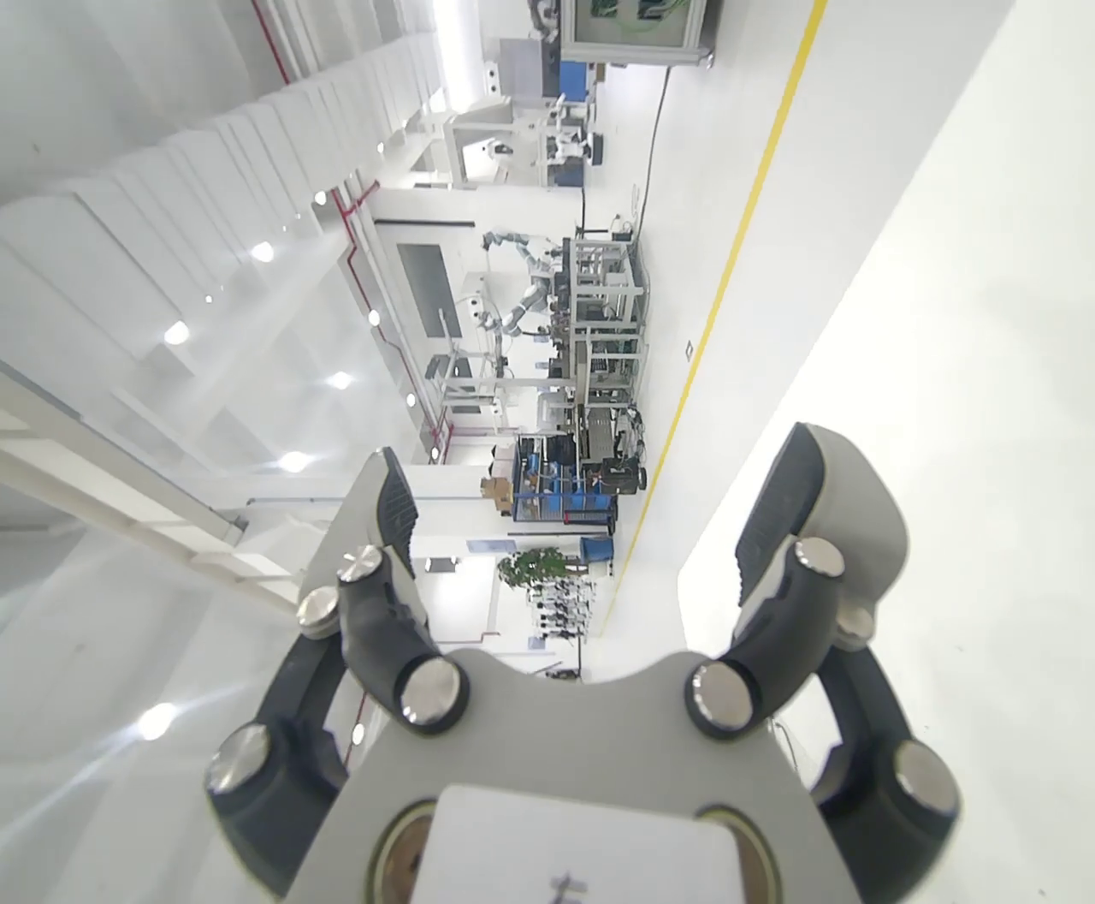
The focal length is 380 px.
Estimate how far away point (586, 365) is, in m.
4.384
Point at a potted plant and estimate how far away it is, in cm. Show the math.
Location: (534, 566)
Edge pixels: (500, 575), (565, 559)
Apparent size = sqrt((565 - 500)^2 + (575 - 559)^2) = 67 px
Actual size: about 105.2 cm
Depth = focal length * actual size / apparent size = 380 * 105.2 / 67 = 596.7 cm
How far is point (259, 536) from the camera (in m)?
4.489
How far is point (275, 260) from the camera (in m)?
4.487
